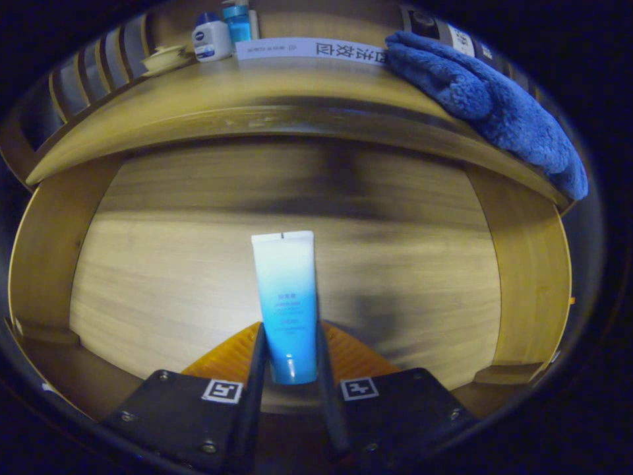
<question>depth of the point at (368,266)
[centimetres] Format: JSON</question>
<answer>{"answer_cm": 18}</answer>
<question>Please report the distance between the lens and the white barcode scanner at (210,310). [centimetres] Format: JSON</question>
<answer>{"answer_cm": null}</answer>
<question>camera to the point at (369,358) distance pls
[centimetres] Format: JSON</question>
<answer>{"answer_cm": 9}</answer>
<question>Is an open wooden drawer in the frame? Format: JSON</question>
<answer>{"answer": true}</answer>
